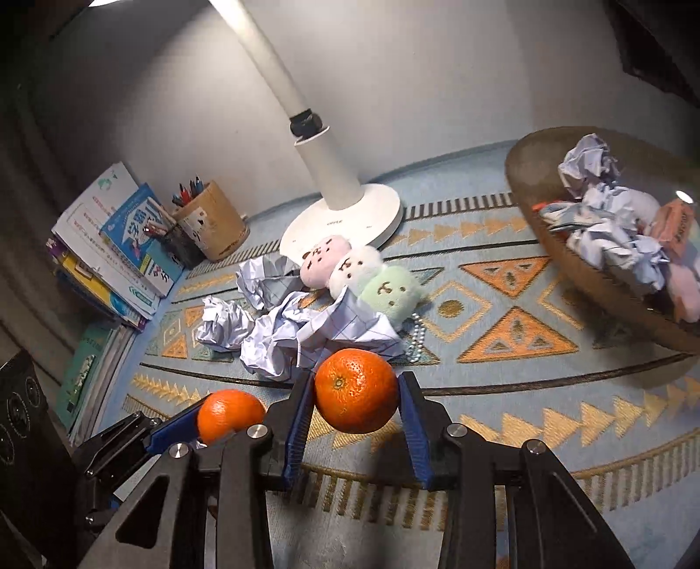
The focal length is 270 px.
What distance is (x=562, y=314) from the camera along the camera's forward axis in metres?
0.150

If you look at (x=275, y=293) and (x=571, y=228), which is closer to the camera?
(x=571, y=228)

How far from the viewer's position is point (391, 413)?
0.107 meters

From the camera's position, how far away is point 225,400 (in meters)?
0.112

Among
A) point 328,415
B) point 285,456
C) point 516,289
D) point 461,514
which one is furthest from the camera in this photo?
point 516,289

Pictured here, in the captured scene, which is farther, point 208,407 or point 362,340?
point 362,340

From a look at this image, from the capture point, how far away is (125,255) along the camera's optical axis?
0.367 m

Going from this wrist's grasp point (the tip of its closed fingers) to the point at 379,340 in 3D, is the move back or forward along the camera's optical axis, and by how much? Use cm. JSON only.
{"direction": "forward", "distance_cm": 3.8}

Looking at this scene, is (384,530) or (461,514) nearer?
(461,514)

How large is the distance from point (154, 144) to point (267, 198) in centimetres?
27.0

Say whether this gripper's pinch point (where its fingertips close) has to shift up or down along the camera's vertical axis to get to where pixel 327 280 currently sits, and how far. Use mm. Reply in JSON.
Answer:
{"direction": "up", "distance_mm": 62}

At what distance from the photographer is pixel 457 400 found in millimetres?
152

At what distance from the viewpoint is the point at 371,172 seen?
34.7cm

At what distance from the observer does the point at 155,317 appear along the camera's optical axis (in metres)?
0.433

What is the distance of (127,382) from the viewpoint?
0.339m

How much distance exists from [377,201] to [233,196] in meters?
0.285

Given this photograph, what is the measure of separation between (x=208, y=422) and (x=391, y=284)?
0.148 metres

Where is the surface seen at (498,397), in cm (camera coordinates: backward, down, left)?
(-14.1, 5.3, -8.8)

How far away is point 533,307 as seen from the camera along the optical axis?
16.4cm

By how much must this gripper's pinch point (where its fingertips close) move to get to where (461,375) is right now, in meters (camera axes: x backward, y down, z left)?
(-0.032, 0.006, -0.069)

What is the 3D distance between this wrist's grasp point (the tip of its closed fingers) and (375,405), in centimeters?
3.0

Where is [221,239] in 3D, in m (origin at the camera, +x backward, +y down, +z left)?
(-0.399, -0.118, 0.219)

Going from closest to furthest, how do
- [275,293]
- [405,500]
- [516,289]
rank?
[405,500] → [516,289] → [275,293]

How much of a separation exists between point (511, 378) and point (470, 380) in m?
0.027

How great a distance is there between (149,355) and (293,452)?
0.429 metres

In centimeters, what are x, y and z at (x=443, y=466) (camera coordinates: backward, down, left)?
(-6.3, 4.4, -2.5)

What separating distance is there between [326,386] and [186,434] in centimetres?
9.2
